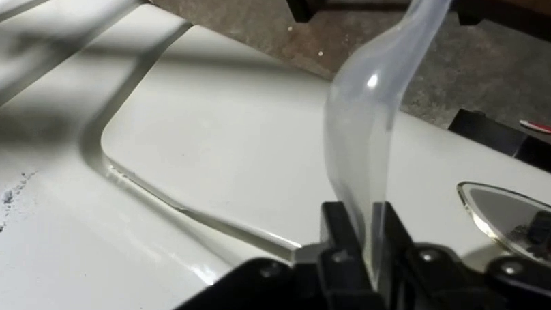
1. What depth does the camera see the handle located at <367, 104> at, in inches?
6.7 in
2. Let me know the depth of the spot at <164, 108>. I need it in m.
0.333 m
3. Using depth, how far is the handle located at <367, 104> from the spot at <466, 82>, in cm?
106.1 cm
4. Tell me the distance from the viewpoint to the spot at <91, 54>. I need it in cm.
37.9 cm
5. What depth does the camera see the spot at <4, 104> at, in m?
0.359 m
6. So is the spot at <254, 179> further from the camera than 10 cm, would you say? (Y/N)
Y
